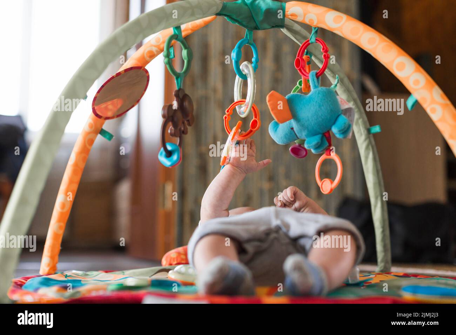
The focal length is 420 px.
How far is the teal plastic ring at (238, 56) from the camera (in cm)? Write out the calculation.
Endpoints: (239, 40), (247, 79)
Actual size ≈ 6.9 cm
Size in pixels = √((247 − 239)² + (79 − 40)²) = 40 px
Depth = focal length × actual size / size in pixels = 420 × 6.9 / 40 = 72.5 cm
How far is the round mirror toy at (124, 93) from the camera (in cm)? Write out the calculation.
Endpoints: (92, 113), (148, 71)
Actual size ≈ 11.3 cm
Size in pixels = √((148 − 92)² + (113 − 71)²) = 70 px
Depth = focal length × actual size / size in pixels = 420 × 11.3 / 70 = 67.8 cm
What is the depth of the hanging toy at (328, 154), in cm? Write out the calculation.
Endpoints: (330, 133), (320, 191)
Actual size ≈ 9.6 cm
Size in pixels = √((330 − 320)² + (191 − 133)²) = 59 px
Depth = focal length × actual size / size in pixels = 420 × 9.6 / 59 = 68.3 cm
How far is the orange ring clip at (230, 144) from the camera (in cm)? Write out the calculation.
Endpoints: (238, 121), (222, 167)
Actual size ≈ 8.0 cm
Size in pixels = √((238 − 222)² + (167 − 121)²) = 49 px
Depth = focal length × actual size / size in pixels = 420 × 8.0 / 49 = 68.6 cm
